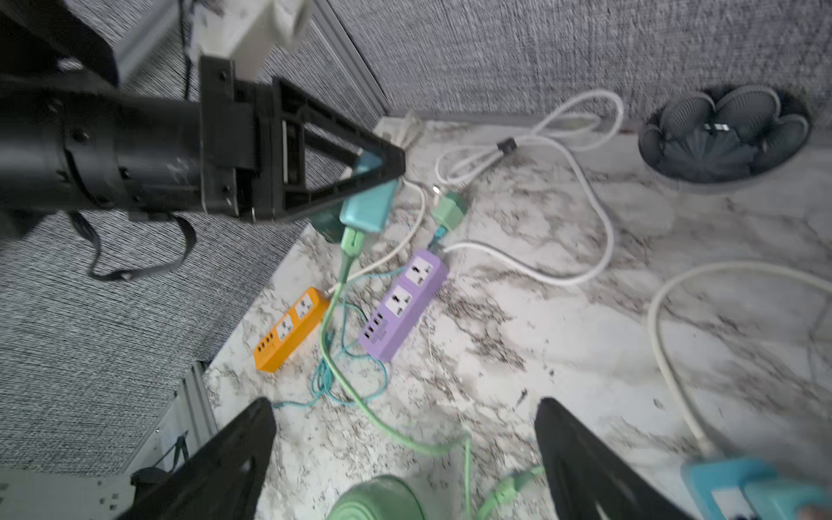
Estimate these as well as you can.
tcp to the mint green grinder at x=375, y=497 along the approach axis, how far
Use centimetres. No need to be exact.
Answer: 7 centimetres
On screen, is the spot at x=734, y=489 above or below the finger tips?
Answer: below
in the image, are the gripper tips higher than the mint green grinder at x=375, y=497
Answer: yes
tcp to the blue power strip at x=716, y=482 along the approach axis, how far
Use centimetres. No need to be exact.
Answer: 6 centimetres
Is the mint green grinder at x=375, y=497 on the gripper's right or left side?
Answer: left
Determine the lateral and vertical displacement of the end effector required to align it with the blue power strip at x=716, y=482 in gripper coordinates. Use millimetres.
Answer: right by 219 millimetres; down by 140 millimetres
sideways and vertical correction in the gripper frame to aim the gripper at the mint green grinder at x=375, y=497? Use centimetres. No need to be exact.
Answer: left by 3 centimetres; down by 20 centimetres
